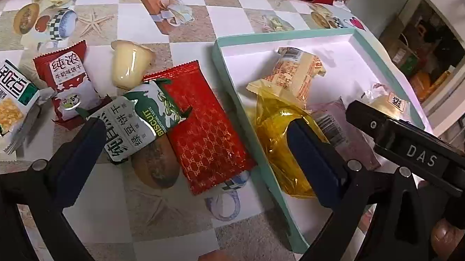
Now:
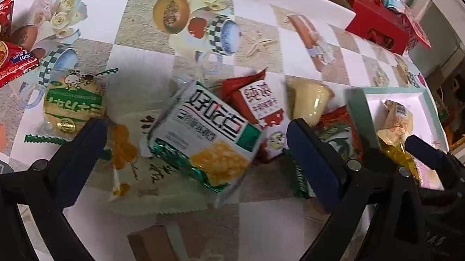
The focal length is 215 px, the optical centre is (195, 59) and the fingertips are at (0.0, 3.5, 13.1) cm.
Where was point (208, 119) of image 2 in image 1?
[3, 84]
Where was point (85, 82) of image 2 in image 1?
out of view
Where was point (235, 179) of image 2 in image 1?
[13, 127]
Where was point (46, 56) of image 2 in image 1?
out of view
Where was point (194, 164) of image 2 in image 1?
out of view
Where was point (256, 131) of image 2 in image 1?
[35, 89]
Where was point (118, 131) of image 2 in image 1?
out of view
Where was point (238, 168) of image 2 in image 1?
[13, 118]
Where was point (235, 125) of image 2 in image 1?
[20, 86]
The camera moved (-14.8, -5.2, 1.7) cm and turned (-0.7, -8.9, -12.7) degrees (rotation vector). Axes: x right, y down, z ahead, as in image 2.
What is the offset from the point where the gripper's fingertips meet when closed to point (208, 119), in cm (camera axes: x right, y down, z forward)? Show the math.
Match in image 1: (3, 84)
Lens distortion: too large to triangulate
Estimated depth ≈ 13.1 cm
Right of the camera = (x − centre x) × depth ÷ focal length = (208 − 195) × 13.1 ÷ 215 = 0.8 cm
Down from the camera = (y − centre y) × depth ÷ focal length = (119 − 59) × 13.1 ÷ 215 = 3.7 cm
Offset = (right, down, depth) − fingertips = (0.8, 3.7, 13.1) − (0.0, 3.5, 13.1) = (0.8, 0.2, 0.0) cm
Between the fingers? yes
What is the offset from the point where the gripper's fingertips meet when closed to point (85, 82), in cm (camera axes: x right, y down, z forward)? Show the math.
Match in image 1: out of view, so can't triangulate
Estimated depth ≈ 14.8 cm
Right of the camera ≈ -8.4 cm
Down from the camera ≈ 1.8 cm
Offset = (right, down, depth) − fingertips = (-8.4, 1.8, 14.8) − (0.0, 3.5, 13.1) = (-8.4, -1.7, 1.7) cm
Between the fingers? no
